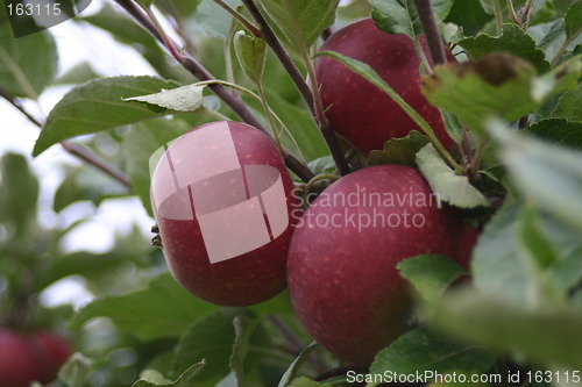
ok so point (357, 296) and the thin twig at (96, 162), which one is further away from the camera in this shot the thin twig at (96, 162)
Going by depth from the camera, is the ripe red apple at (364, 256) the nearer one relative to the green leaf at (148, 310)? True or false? true
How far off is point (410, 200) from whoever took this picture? about 37.4 centimeters
